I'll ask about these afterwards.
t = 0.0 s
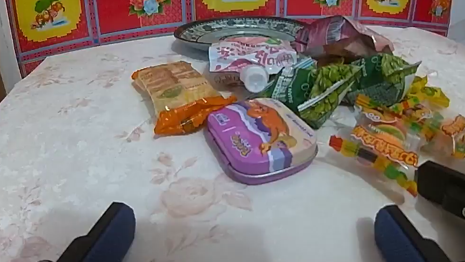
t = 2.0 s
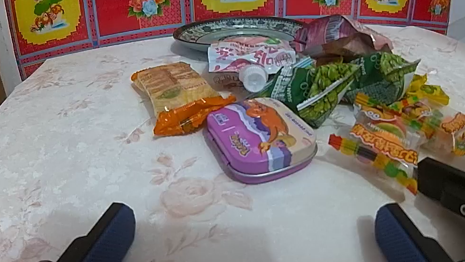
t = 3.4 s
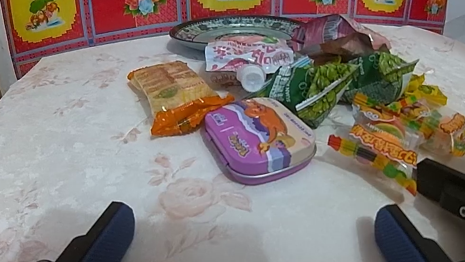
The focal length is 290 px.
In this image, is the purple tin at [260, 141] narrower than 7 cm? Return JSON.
{"value": true}
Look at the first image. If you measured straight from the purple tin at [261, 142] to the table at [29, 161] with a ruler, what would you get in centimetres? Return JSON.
{"value_cm": 14.8}
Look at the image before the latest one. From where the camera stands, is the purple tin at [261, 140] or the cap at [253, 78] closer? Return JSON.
{"value": "purple tin"}
